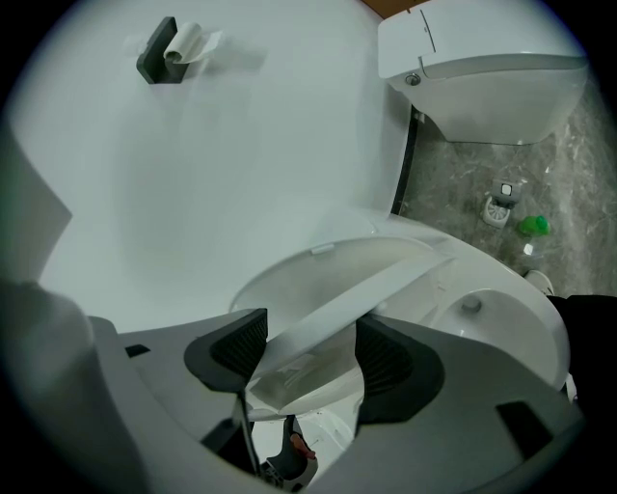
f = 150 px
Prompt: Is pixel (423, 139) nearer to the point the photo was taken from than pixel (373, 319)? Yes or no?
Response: No

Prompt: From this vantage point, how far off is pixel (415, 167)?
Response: Approx. 61.6 cm

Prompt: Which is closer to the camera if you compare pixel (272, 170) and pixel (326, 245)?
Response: Pixel (326, 245)

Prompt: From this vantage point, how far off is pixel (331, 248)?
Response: Approx. 18.1 cm

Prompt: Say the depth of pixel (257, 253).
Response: Approx. 45.6 cm

